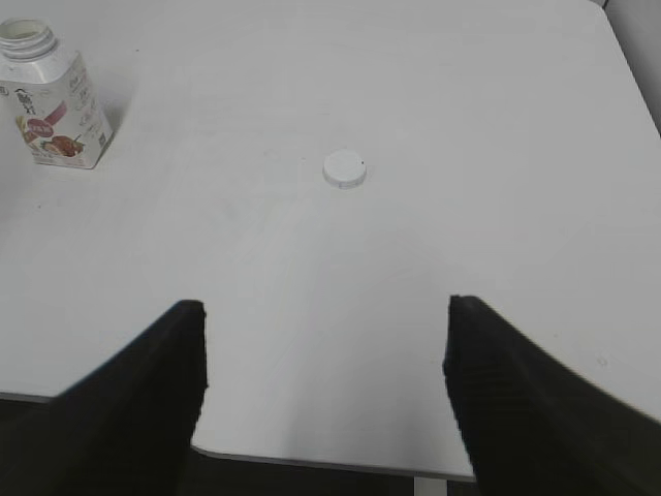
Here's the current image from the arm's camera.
Measured along the approach axis, the fingertips are short of the cap by 344 mm.
The bottle sits 378 mm from the gripper's fingertips.
The side of the gripper that the cap is on is the right.
